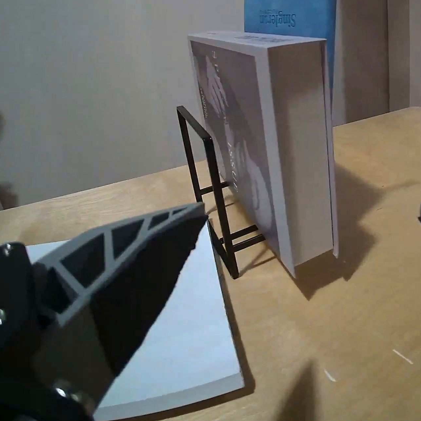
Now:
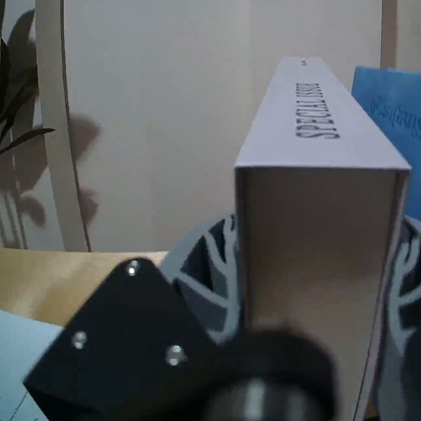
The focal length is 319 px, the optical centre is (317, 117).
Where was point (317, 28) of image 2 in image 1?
out of view
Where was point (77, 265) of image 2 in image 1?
[38, 209]
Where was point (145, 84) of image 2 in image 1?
[40, 62]
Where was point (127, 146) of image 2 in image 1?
[33, 130]
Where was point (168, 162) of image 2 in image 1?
[78, 138]
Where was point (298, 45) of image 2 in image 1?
[192, 0]
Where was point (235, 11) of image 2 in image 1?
out of view
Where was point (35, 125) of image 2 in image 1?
out of view
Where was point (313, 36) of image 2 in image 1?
out of view
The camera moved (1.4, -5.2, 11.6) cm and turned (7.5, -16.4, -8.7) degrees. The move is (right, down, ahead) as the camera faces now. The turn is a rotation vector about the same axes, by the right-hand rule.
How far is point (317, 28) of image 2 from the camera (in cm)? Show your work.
Match in image 1: out of view, so can't triangulate
Depth ≈ 120.1 cm
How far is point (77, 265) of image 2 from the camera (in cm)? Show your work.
Match in image 1: (38, 209)
Lens distortion: too large to triangulate
Depth ≈ 35.5 cm
